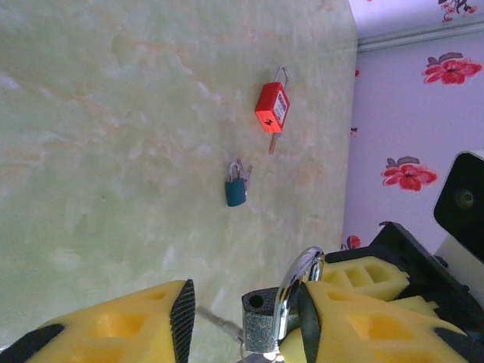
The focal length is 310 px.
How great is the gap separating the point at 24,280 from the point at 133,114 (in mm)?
114

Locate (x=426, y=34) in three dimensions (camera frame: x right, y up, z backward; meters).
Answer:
(0.462, 0.367, -0.750)

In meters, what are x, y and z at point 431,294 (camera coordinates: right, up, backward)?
(0.085, -0.051, -0.134)

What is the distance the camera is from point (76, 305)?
17.4cm

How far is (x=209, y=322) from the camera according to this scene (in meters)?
0.286

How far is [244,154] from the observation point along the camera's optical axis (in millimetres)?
328

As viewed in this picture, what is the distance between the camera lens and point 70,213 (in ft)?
0.557

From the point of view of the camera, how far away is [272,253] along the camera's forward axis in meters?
0.395

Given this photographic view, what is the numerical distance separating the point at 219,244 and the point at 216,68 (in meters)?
0.166

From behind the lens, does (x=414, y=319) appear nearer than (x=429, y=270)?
Yes

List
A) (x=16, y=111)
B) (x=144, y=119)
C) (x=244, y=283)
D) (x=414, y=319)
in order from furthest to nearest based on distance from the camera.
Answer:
(x=244, y=283)
(x=144, y=119)
(x=16, y=111)
(x=414, y=319)

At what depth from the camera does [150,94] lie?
0.709 ft

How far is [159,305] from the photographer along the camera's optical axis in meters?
0.072

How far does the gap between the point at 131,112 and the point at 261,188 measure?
19.8 cm

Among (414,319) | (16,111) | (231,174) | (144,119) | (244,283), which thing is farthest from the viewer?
(244,283)

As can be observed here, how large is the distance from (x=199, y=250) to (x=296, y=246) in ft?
0.791

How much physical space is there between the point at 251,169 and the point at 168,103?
138 millimetres

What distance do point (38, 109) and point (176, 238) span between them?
0.433ft

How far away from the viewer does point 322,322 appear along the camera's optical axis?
0.068 metres

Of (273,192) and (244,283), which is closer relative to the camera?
(244,283)

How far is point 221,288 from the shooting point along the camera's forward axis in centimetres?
30.0

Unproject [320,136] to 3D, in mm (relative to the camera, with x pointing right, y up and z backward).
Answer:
(142, 81, -554)

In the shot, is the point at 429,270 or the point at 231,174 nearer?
the point at 429,270
